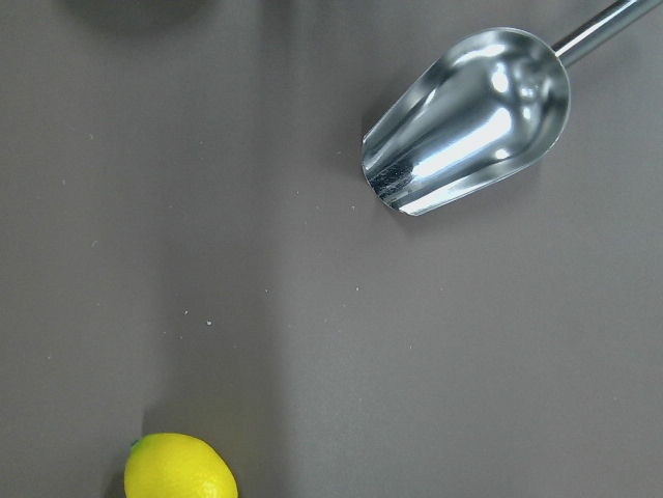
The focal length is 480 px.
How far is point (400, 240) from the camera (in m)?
0.370
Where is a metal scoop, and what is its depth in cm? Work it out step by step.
Pixel: (487, 109)
Endpoints: (462, 40), (558, 136)
Span in pixels = √((558 - 462)² + (136 - 40)²) = 136 px
Actual span ≈ 9.3 cm
Distance = focal length × actual span / span in pixels = 480 × 9.3 / 136 = 32.8 cm
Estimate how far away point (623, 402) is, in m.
0.375
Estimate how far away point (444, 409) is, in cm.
37.7
